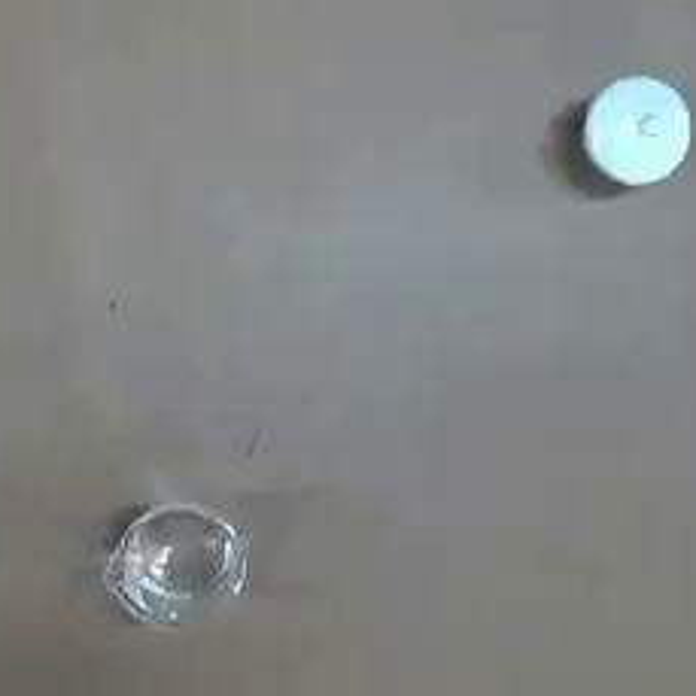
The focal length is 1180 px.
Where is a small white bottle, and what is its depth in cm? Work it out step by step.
Position in the image: (636, 132)
Opposite edges: (582, 132), (691, 132)
Span in pixels = 691 - 582 = 109 px
Actual span ≈ 5.4 cm
Distance = focal length · actual span / span in pixels = 1180 · 5.4 / 109 = 58.5 cm
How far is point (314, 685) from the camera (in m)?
0.606
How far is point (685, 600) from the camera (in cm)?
60.7
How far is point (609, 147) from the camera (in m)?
0.573
